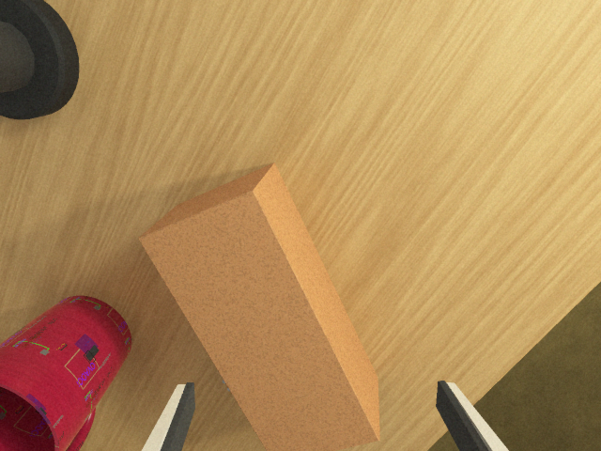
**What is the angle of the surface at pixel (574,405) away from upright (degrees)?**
~0 degrees

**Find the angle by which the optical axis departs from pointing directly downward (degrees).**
~23 degrees

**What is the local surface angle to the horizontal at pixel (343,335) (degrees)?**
~90 degrees

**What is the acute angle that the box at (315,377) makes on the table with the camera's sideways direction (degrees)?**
~65 degrees

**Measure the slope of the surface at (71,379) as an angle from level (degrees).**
~88 degrees

